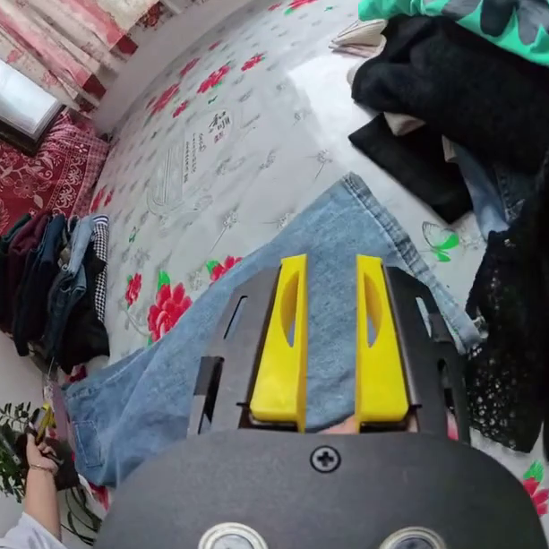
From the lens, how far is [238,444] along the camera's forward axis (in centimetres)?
5.0

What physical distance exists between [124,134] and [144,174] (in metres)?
0.707

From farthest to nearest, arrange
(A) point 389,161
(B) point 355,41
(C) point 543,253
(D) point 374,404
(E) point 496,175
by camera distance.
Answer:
(B) point 355,41 > (A) point 389,161 > (E) point 496,175 > (C) point 543,253 > (D) point 374,404

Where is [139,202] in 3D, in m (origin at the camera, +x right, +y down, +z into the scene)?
(-0.406, -0.203, 0.682)

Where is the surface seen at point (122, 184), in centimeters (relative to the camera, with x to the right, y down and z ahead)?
(-59.2, -32.7, 84.7)

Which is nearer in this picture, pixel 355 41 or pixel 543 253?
pixel 543 253

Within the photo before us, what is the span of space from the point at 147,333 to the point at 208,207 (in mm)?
279

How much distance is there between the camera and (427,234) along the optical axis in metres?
0.235

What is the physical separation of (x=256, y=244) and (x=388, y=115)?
25.8 centimetres

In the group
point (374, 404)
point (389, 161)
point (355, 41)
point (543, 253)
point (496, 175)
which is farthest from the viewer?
point (355, 41)

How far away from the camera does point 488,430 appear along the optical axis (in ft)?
0.478

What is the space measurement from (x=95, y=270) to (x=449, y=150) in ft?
2.759

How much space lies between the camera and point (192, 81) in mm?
822

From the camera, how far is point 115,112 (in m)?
1.191

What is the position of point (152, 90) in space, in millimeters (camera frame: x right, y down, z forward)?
(-720, -986, 1106)

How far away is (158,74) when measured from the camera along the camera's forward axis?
3.596ft

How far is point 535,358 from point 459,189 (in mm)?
187

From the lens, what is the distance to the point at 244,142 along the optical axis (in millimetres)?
467

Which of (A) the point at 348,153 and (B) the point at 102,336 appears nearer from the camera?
(A) the point at 348,153

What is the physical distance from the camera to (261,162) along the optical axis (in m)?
0.418

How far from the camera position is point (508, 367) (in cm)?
14.9

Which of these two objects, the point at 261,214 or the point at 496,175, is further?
the point at 261,214

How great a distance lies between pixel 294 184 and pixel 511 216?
288 millimetres
